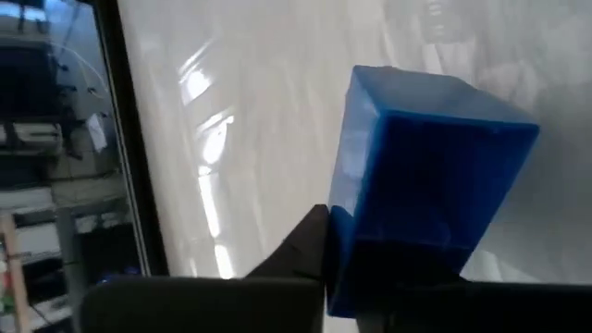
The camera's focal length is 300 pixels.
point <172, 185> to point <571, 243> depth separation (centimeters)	16.1
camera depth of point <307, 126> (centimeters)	14.9
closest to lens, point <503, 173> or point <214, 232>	point <503, 173>
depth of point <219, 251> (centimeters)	21.5
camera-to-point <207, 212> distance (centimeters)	21.9
